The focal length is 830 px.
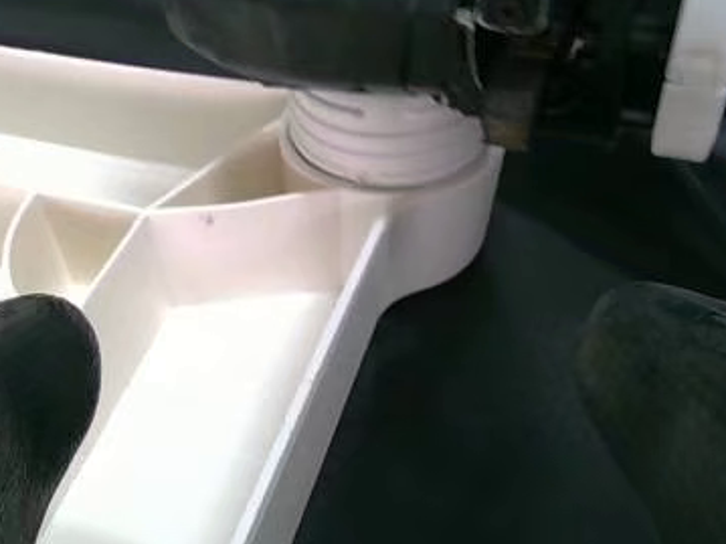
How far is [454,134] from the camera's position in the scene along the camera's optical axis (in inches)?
6.54

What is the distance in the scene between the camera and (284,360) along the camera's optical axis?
0.173 meters

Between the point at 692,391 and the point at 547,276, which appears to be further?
the point at 547,276

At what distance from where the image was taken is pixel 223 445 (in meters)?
0.160

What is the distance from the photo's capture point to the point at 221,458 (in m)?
0.158

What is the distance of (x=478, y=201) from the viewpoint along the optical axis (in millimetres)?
181

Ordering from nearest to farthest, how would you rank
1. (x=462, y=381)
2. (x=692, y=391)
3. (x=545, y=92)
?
(x=692, y=391), (x=545, y=92), (x=462, y=381)

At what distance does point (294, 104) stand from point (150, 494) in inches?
3.31

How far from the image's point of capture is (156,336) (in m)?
0.177

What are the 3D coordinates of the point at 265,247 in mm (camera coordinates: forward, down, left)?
(176, -5, 21)

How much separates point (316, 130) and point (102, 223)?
0.050m

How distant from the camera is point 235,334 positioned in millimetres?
178

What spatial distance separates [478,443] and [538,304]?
0.041 m

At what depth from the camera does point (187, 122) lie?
0.212 meters

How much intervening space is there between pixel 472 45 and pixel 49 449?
0.297 ft

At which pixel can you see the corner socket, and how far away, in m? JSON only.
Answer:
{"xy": [395, 178], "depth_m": 0.169}

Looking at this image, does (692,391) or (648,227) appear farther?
(648,227)

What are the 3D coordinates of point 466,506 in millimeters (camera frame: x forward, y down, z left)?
(164, 46, -20)
